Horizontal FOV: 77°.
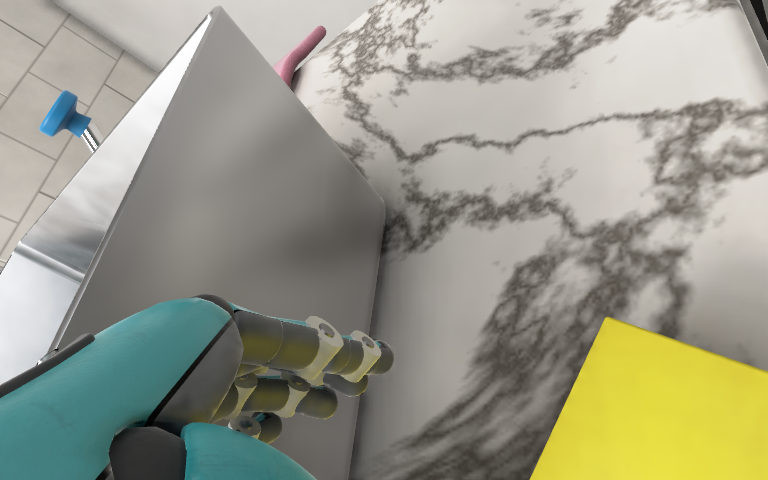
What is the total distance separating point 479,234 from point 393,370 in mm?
73

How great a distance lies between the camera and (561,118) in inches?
8.51

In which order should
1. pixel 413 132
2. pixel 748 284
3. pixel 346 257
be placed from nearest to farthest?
pixel 748 284, pixel 346 257, pixel 413 132

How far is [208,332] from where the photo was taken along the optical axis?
0.246 feet

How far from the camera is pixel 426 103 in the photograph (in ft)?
0.995

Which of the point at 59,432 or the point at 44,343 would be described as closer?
the point at 59,432

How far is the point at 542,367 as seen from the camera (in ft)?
0.553

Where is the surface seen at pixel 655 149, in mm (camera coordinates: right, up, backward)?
(99, 33, -176)

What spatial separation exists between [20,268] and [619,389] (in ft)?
1.652

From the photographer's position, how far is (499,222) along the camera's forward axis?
0.214 m

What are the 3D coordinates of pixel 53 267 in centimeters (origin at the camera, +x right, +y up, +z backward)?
(-31.1, -2.6, -45.3)

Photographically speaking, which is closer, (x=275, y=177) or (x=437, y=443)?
(x=437, y=443)

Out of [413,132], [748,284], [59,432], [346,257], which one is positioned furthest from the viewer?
[413,132]

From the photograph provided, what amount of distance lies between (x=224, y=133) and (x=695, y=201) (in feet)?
0.555

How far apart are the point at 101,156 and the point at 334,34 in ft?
2.689

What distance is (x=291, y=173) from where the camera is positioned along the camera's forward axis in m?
0.215

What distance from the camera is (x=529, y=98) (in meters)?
0.237

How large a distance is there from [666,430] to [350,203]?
17.2 cm

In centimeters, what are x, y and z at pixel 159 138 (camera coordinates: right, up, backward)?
(-7.6, 3.4, -16.4)

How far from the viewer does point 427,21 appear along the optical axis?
0.355 m

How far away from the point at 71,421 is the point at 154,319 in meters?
0.024

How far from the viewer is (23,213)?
2.930 feet

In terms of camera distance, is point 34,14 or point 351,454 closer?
point 351,454
